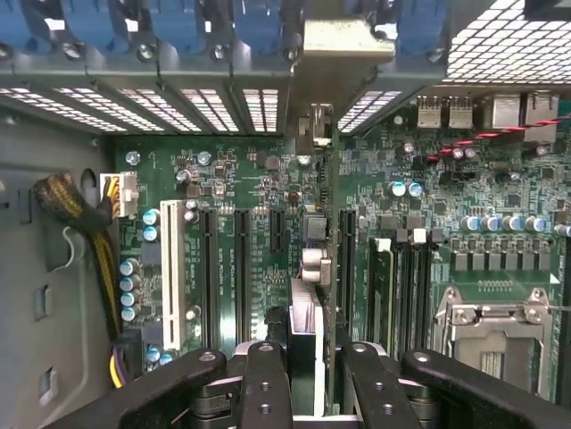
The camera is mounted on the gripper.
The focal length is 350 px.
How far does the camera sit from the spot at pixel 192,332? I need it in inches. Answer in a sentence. Looking through the camera, the spot at pixel 192,332 is about 8.4 inches away.
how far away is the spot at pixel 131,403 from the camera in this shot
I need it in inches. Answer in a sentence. The distance from the camera to the spot at pixel 131,403 is 3.1 inches.
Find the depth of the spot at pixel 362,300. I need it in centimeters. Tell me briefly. The depth of the spot at pixel 362,300 is 21.4 centimeters.
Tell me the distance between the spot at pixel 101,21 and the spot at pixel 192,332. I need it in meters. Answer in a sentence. The straight-line distance between the spot at pixel 101,21 and the spot at pixel 192,332 is 0.174 meters.
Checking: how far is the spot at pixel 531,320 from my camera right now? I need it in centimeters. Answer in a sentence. The camera sees the spot at pixel 531,320 at a depth of 21.5 centimeters.
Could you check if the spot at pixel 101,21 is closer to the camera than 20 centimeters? yes
